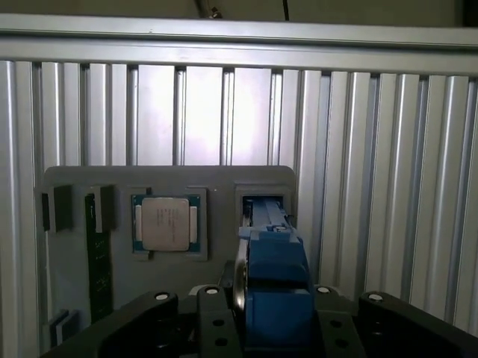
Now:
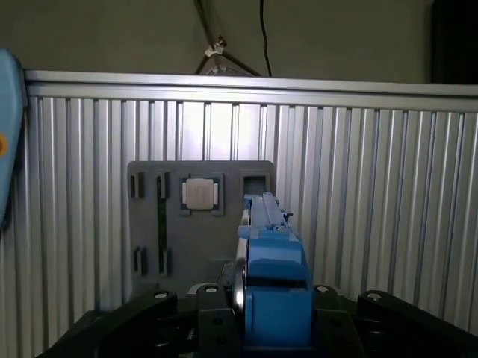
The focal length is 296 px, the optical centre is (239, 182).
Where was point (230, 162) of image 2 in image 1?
[219, 169]
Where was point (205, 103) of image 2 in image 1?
[176, 67]
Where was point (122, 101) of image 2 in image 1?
[35, 63]
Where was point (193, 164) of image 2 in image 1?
[155, 172]
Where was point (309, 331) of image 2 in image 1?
on the gripper
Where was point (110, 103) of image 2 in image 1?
[13, 66]
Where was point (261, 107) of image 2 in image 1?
[273, 73]
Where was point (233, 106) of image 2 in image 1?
[224, 72]
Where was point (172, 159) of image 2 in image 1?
[122, 163]
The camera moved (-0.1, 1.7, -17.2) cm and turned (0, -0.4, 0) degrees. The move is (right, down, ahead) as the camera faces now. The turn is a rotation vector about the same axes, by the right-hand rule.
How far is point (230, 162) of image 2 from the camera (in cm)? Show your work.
Same point in image 1: (219, 169)
Lens distortion: small
With the camera's turn undone = (219, 169) rotated by (0, 0.4, 0) degrees = (221, 169)
Parallax in x = 221 - 230 = -9 px, too small to triangulate
Depth by eye ≈ 40.7 cm
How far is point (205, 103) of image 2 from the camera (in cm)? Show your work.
Same point in image 1: (176, 67)
Lens distortion: small
With the camera's turn undone = (176, 67) rotated by (0, 0.4, 0) degrees = (178, 67)
Parallax in y = 67 - 103 = -36 px
Pixels from centre = 67 - 182 = -115 px
Depth = (focal length · move down - pixels from centre · move ahead) / parallax = (296 · 1.7 - (-115) · (-17.2)) / (-36) = (503.2 - 1978) / (-36) = -1474.8 / (-36) = 41.0 cm
